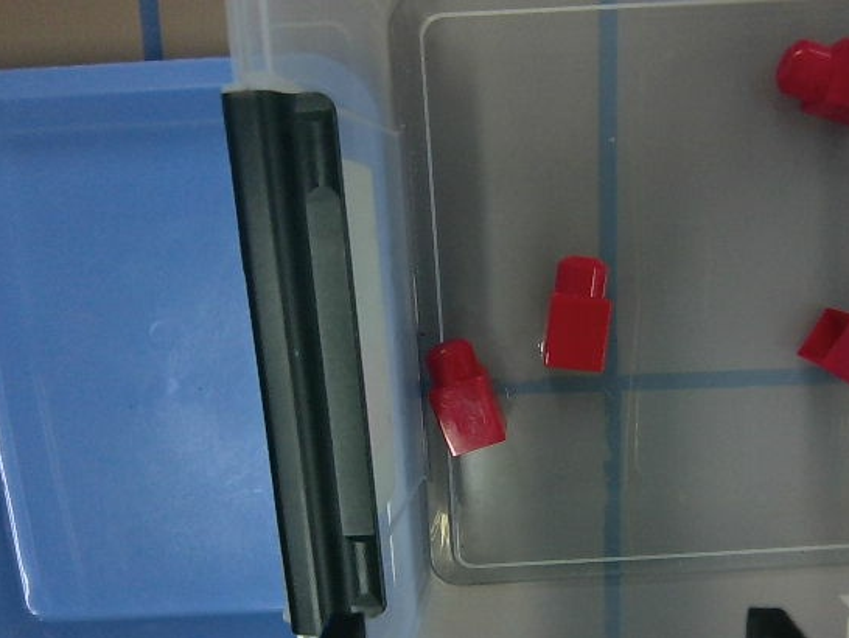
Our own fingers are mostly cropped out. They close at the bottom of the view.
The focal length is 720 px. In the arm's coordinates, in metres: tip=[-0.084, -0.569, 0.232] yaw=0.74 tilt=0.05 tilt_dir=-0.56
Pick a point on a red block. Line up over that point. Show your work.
Red block: at (577, 330)
Where the gripper would land: (515, 405)
Offset right in the picture ≈ 0.031 m
Offset up in the picture ≈ 0.045 m
Picture right, in the arm's axes = (cos(yaw), sin(yaw)) = (cos(0.74), sin(0.74)) = (0.738, 0.674)
Picture up, in the arm's axes = (-sin(yaw), cos(yaw)) = (-0.674, 0.738)
Move = offset right × picture right + offset up × picture up = 0.031 × (0.738, 0.674) + 0.045 × (-0.674, 0.738) = (-0.007, 0.054) m
Target = tip + move = (-0.084, -0.569) + (-0.007, 0.054) = (-0.091, -0.515) m
Length of the move = √((-0.007)² + 0.054²) = 0.054 m
Lined up already (within 0.02 m)? 0.054 ≥ 0.02, so no
